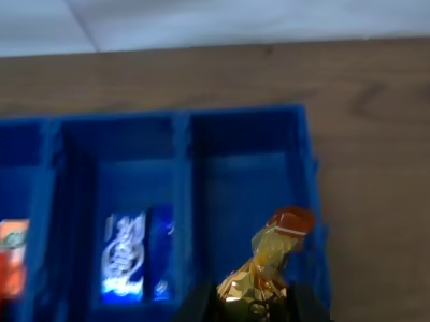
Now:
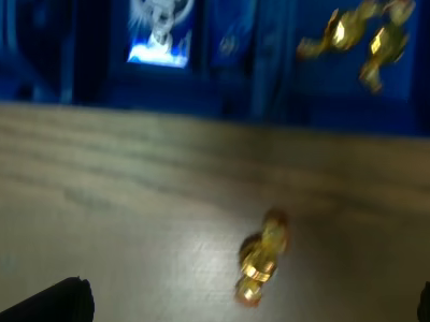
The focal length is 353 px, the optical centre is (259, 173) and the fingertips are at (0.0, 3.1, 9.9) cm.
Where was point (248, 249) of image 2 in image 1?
out of view
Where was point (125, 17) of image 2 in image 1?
[98, 275]
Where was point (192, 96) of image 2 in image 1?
[144, 320]
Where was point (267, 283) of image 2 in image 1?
out of view
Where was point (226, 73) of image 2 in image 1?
[165, 301]
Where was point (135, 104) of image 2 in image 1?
out of view
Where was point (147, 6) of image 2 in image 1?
[114, 266]
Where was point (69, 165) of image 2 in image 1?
out of view
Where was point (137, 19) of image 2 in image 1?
[106, 275]
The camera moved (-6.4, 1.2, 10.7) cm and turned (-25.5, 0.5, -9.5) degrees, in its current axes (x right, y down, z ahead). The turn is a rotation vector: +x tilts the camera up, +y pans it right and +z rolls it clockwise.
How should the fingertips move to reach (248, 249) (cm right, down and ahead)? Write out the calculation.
Same point in image 1: out of view, so can't triangulate
Estimated depth ≈ 22.2 cm
Right of the camera = (x − centre x) × depth / focal length = (248 − 259) × 22.2 / 353 = -0.7 cm
Down from the camera = (y − centre y) × depth / focal length = (249 − 173) × 22.2 / 353 = 4.8 cm
Offset = (right, down, depth) − fingertips = (-0.7, 4.8, 22.2) − (0.0, 3.1, 9.9) = (-0.7, 1.7, 12.3) cm
Between the fingers? no
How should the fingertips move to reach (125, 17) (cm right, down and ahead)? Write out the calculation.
Same point in image 1: (98, 275)
Lens distortion: small
Without the rotation = (98, 275) rotated by (25.5, -0.5, 9.5) degrees = (95, 87)
Shift in y = 87 − 17 = 70 px
Pixels from centre = 87 − 173 = -86 px
Depth = (focal length × move down − pixels from centre × move ahead) / shift = (353 × 1.2 − (-86) × 10.7) / 70 = (423.6 − (-920.2)) / 70 = 1343.8 / 70 = 19.2 cm
Right of the camera = (x − centre x) × depth / focal length = (125 − 259) × 19.2 / 353 = -7.3 cm
Down from the camera = (y − centre y) × depth / focal length = (17 − 173) × 19.2 / 353 = -8.5 cm
Offset = (right, down, depth) − fingertips = (-7.3, -8.5, 19.2) − (0.0, 3.1, 9.9) = (-7.3, -11.6, 9.3) cm
Between the fingers? no
